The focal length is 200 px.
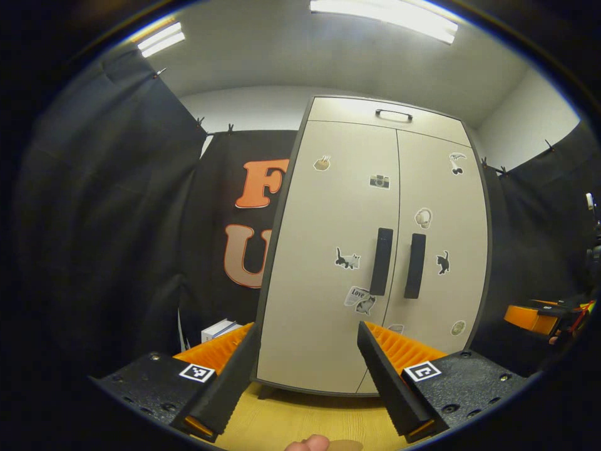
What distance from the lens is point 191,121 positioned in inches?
33.90

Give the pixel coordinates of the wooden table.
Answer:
[312,419]

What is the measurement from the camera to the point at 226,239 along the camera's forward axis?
895 millimetres

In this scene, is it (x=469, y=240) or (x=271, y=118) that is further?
(x=271, y=118)

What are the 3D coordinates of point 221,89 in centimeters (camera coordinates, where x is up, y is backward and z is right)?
(191.3, -178.2, -100.6)

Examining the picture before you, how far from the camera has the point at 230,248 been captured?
2.912 feet

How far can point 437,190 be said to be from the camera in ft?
1.236

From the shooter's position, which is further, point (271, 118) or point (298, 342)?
point (271, 118)

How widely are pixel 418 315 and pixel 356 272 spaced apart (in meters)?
0.174

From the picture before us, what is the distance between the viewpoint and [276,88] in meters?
1.701

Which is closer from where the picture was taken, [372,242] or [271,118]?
[372,242]

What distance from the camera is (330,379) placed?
305mm

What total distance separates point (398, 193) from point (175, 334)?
3.533ft

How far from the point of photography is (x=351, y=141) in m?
0.447

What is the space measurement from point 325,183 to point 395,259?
0.234 metres

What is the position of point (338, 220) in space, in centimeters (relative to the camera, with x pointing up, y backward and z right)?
(1.2, -39.8, 7.6)

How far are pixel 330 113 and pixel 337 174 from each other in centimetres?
25.4

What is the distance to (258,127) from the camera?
109.9 centimetres
